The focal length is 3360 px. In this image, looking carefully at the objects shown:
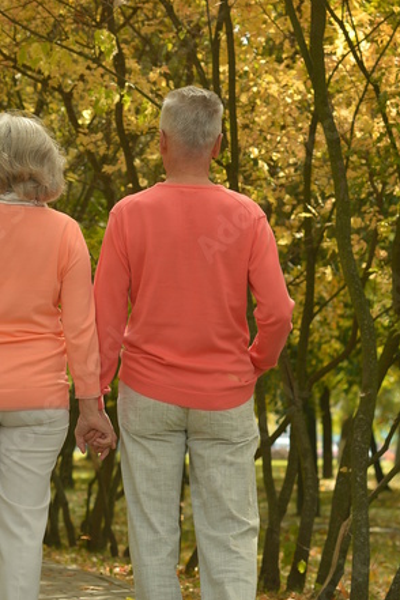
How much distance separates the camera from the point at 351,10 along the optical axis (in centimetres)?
2287

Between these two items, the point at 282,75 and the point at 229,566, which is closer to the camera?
the point at 229,566

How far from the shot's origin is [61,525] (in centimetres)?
4329

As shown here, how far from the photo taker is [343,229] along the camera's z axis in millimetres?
17896

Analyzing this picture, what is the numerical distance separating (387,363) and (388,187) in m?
2.90

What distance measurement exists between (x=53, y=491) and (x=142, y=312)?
60.2 ft

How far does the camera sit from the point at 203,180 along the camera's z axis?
42.5 feet

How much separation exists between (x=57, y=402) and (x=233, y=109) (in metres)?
7.80

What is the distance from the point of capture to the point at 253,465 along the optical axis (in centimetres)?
1317

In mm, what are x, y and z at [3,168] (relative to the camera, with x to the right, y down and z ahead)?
(-746, -501, 12759)

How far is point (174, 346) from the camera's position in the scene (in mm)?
12711

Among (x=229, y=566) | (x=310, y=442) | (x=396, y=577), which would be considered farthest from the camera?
(x=310, y=442)

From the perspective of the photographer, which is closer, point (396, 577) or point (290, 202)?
point (396, 577)

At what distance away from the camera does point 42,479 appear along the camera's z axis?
1271 cm

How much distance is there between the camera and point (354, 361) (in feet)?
151

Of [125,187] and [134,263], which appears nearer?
[134,263]

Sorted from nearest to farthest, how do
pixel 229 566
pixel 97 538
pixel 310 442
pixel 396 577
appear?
pixel 229 566
pixel 396 577
pixel 310 442
pixel 97 538

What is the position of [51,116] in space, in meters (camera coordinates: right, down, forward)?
(-1.29, -1.60, 29.18)

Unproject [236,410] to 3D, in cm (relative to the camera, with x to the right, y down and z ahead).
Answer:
(14, 42, 1272)

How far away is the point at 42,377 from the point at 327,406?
176ft

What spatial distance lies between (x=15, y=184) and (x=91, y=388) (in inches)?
34.2

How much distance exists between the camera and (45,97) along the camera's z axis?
2890 centimetres

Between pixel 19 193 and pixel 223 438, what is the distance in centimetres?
122
